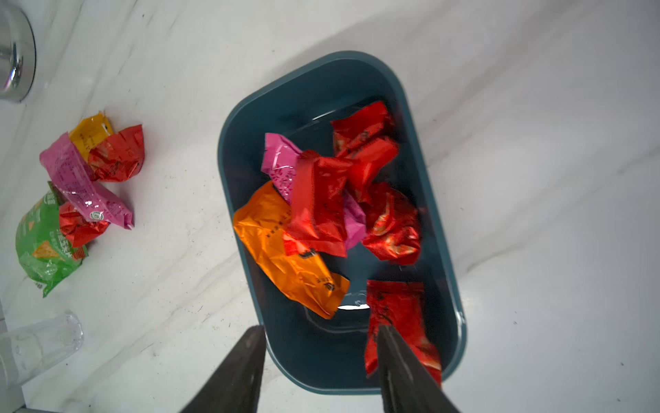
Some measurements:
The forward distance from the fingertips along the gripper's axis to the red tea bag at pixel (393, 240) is 3 in.
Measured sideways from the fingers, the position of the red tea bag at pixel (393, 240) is 2 in right.
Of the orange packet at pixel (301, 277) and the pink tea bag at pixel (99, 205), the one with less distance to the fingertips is the orange packet.
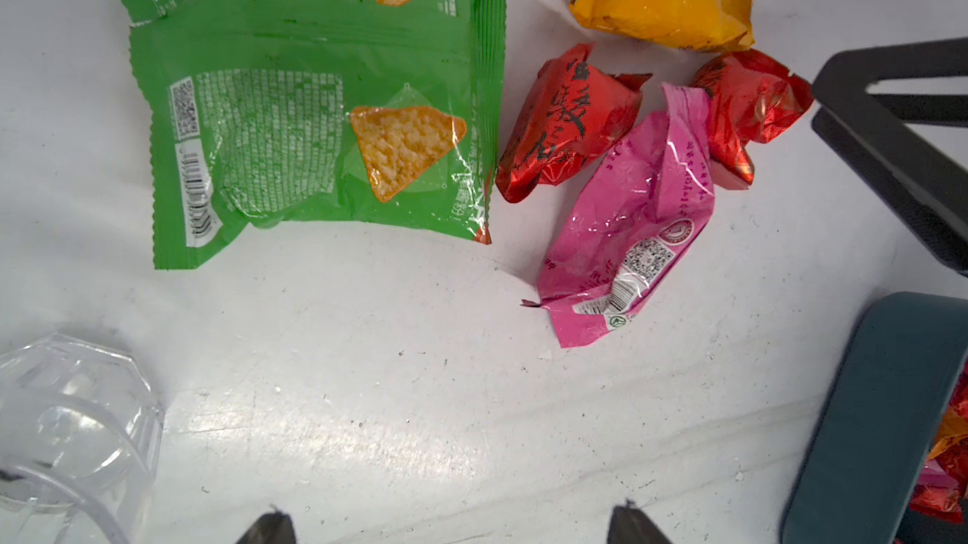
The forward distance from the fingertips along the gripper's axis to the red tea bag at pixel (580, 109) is 5 in.
